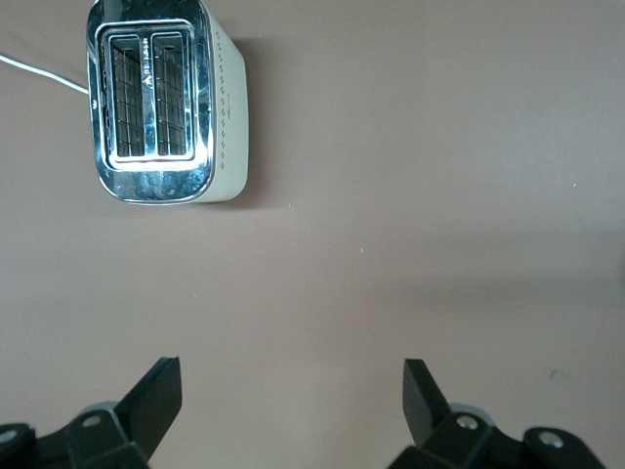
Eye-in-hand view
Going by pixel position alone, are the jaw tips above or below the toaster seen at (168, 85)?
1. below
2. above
1.
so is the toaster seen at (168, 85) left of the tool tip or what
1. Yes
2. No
1.
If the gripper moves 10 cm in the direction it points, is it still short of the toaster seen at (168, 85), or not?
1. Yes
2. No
1.
